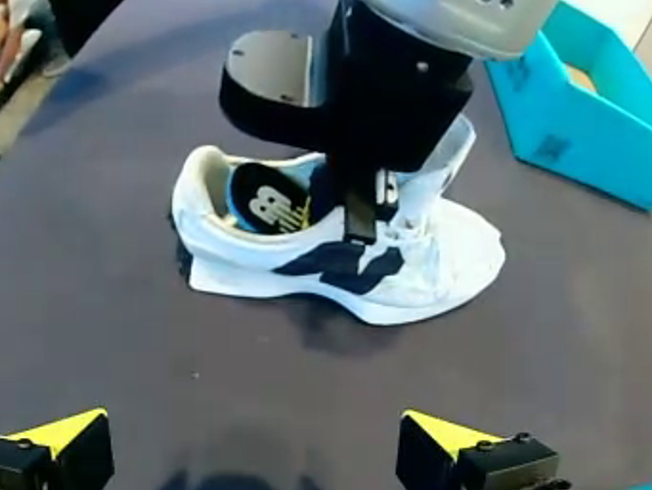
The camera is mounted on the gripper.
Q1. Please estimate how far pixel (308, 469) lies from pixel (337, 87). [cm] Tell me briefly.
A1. The real-world distance between pixel (308, 469) and pixel (337, 87) is approximately 26.5 cm.

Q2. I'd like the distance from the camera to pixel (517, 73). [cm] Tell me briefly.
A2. Relative to the camera, pixel (517, 73) sits at a depth of 49.2 cm.

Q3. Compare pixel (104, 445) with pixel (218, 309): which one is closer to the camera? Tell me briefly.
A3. Of pixel (218, 309) and pixel (104, 445), the one nearer the lens is pixel (104, 445).

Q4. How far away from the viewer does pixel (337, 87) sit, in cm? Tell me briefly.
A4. The estimated depth of pixel (337, 87) from the camera is 16.9 cm.

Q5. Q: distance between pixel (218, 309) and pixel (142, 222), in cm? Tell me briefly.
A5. Between pixel (218, 309) and pixel (142, 222), the distance is 11.8 cm.

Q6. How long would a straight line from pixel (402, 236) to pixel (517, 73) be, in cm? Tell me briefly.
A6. Going straight from pixel (402, 236) to pixel (517, 73) covers 38.3 cm.

